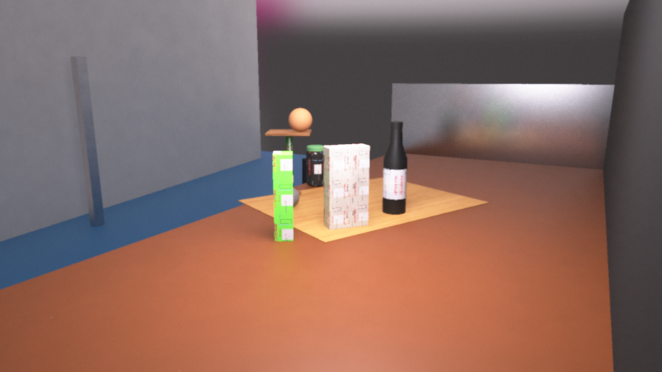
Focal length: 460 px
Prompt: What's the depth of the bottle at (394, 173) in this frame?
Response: 1147 millimeters.

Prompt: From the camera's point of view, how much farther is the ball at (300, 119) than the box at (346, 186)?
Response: 234 millimeters.

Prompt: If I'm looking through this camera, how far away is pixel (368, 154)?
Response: 1045 millimeters.

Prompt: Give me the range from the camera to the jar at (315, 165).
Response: 1463 millimeters.

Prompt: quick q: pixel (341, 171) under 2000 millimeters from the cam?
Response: Yes.

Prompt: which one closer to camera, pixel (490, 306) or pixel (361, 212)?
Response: Pixel (490, 306).

